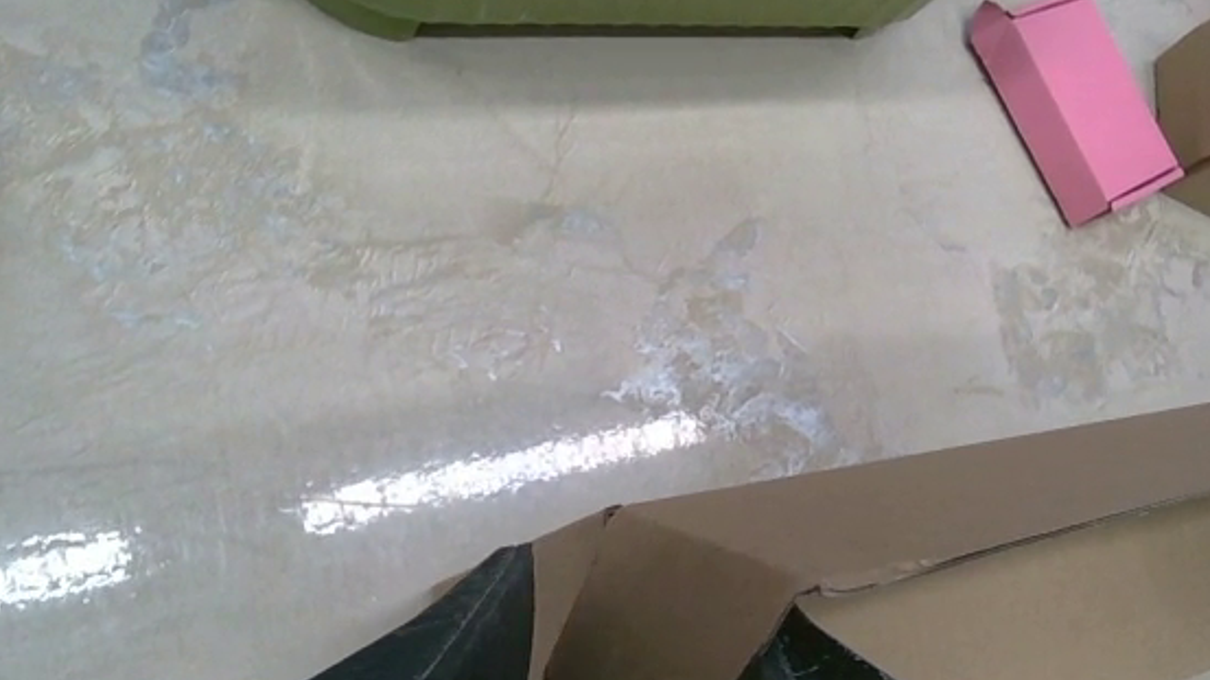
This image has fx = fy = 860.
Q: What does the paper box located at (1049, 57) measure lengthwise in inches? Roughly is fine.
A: approx. 5 in
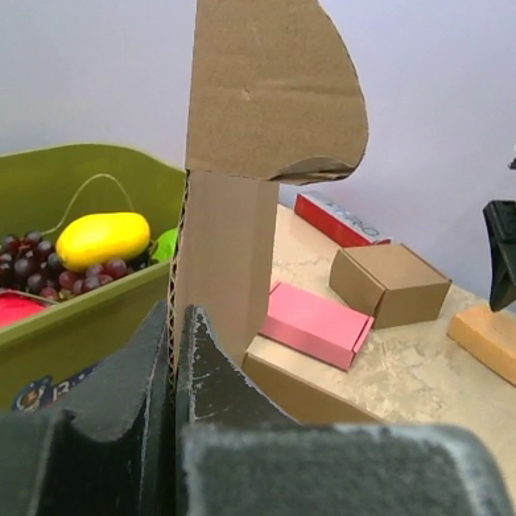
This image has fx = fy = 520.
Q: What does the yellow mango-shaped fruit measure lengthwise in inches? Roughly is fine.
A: approx. 4 in
